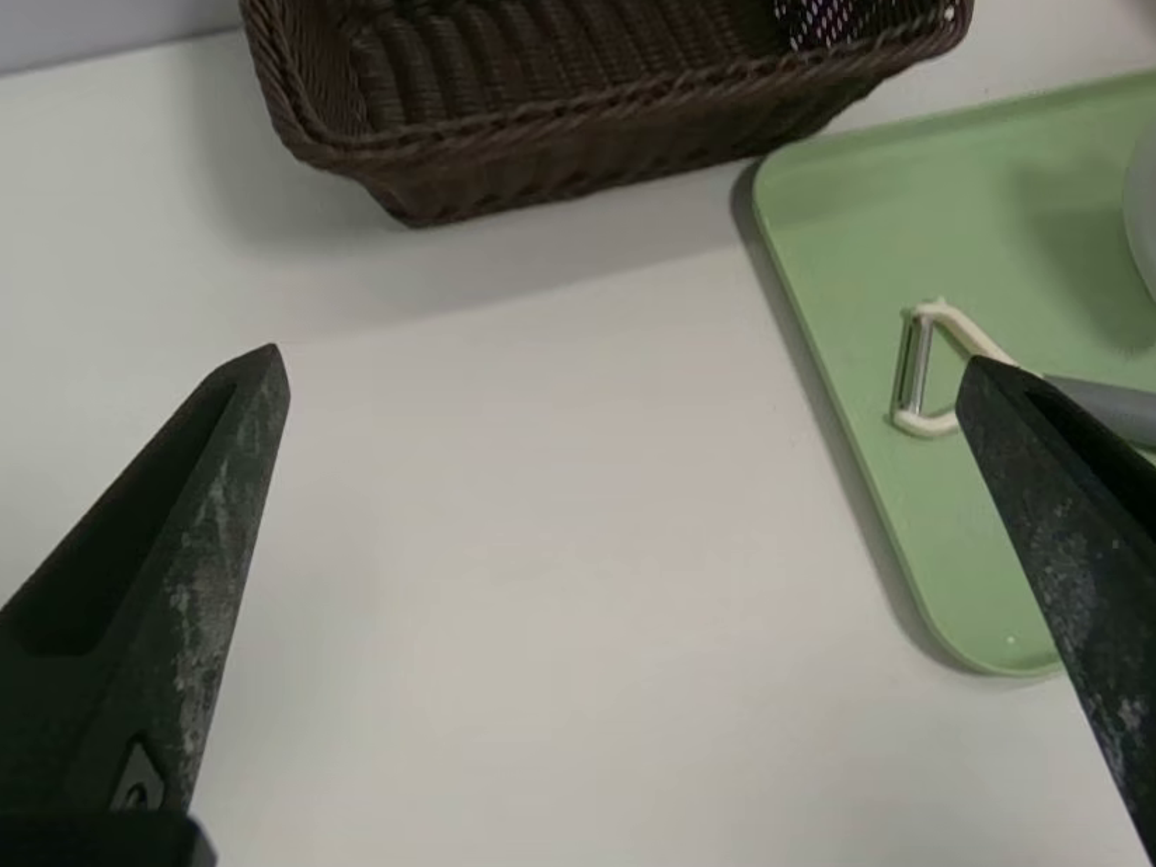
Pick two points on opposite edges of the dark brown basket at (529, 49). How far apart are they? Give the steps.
True size ≈ 27.0 cm
Edges: (254, 61), (919, 61)
Apparent size = 919 − 254 = 665 px
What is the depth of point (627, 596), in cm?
37.3
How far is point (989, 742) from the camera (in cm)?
34.7
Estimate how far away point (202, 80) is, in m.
0.496
